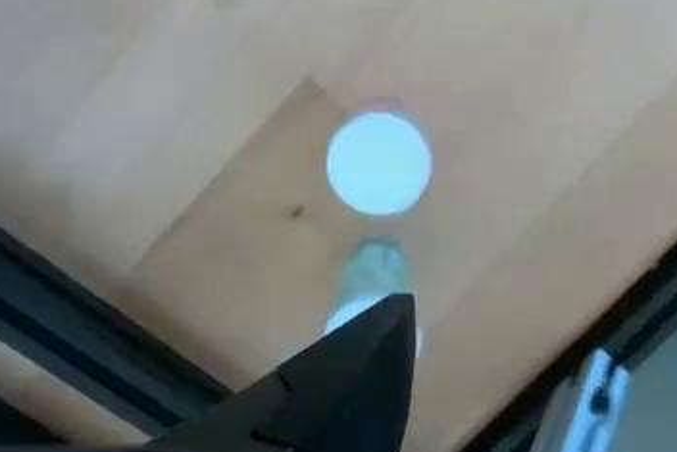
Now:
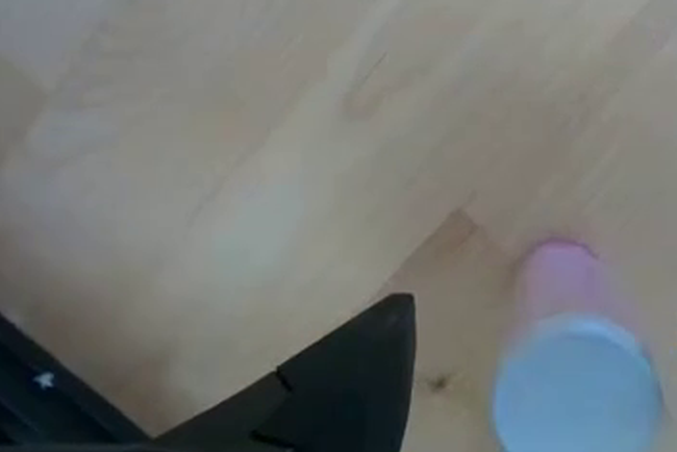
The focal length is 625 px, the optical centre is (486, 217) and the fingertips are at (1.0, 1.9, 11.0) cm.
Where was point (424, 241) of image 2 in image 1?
[281, 101]
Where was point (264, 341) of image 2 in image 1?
[151, 183]
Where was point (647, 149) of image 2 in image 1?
[444, 31]
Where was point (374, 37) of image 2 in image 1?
out of view
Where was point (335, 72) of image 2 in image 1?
out of view
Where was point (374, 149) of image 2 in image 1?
[241, 29]
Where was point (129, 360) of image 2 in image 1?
[31, 200]
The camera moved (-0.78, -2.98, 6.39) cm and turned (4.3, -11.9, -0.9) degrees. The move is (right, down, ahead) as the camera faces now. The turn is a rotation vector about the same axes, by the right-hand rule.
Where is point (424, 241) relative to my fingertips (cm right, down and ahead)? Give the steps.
Match in image 1: (281, 101)
Lens distortion: small
With the camera's turn undone = (281, 101) rotated by (-4.3, 11.9, 0.9) degrees = (420, 151)
Parallax in y = 151 - 241 = -90 px
Pixels from centre = 151 - 217 = -66 px
Depth = (focal length * move down - pixels from centre * move ahead) / parallax = (625 * (-2.98) - (-66) * 6.39) / (-90) = (-1862.5 - (-421.74)) / (-90) = -1440.76 / (-90) = 16.0 cm
Right of the camera = (x - centre x) * depth / focal length = (424 - 486) * 16.0 / 625 = -1.6 cm
Down from the camera = (y - centre y) * depth / focal length = (241 - 217) * 16.0 / 625 = 0.6 cm
From the fingertips = (right, down, depth) - fingertips = (-1.6, 0.6, 16.0) - (1.0, 1.9, 11.0) = (-2.6, -1.3, 5.0) cm
Between the fingers? no
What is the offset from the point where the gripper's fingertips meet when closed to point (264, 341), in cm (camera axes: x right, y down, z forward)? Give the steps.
Match in image 1: (151, 183)
Lens distortion: small
With the camera's turn undone = (151, 183) rotated by (-4.3, 11.9, 0.9) degrees = (304, 227)
Parallax in y = 227 - 341 = -114 px
Pixels from centre = 227 - 217 = 10 px
Depth = (focal length * move down - pixels from centre * move ahead) / parallax = (625 * (-2.98) - 10 * 6.39) / (-114) = (-1862.5 - 63.9) / (-114) = -1926.4 / (-114) = 16.9 cm
Right of the camera = (x - centre x) * depth / focal length = (264 - 486) * 16.9 / 625 = -6.0 cm
Down from the camera = (y - centre y) * depth / focal length = (341 - 217) * 16.9 / 625 = 3.4 cm
From the fingertips = (right, down, depth) - fingertips = (-6.0, 3.4, 16.9) - (1.0, 1.9, 11.0) = (-7.0, 1.5, 5.9) cm
Between the fingers? no
